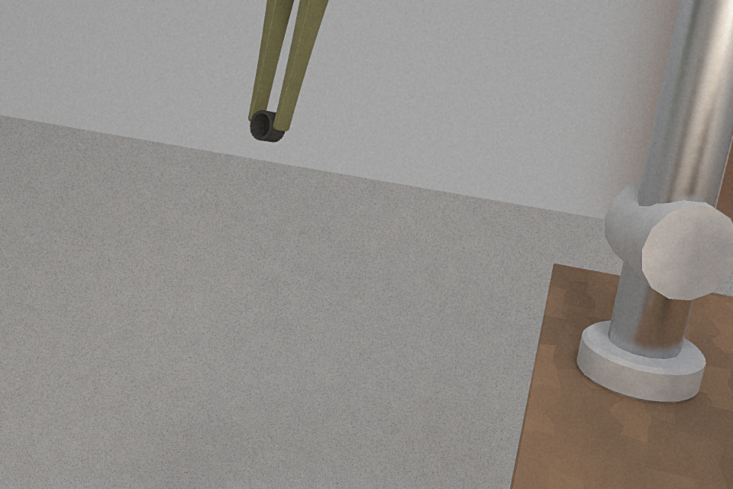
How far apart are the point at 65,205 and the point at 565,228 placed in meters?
2.466

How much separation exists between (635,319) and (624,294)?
0.026 meters

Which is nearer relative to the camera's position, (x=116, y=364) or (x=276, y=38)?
(x=276, y=38)

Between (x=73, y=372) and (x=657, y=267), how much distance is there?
2057 millimetres

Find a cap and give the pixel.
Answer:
[265,127]

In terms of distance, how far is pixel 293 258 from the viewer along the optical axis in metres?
3.590

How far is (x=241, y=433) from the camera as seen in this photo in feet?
7.403

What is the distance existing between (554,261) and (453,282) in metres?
0.652

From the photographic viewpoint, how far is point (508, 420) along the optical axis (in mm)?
2481

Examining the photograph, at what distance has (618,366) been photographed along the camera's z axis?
31.07 inches

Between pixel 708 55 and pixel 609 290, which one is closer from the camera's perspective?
pixel 708 55

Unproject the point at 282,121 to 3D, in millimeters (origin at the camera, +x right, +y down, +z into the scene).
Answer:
(-70, -102, 722)

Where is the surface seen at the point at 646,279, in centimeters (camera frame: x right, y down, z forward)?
(24.6, 3.1, 76.1)

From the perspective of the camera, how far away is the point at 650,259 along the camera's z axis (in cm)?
75.2

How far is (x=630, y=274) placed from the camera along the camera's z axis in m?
0.798

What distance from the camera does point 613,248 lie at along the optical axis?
838mm

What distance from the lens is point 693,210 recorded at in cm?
74.0

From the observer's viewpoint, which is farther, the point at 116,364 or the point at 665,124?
the point at 116,364
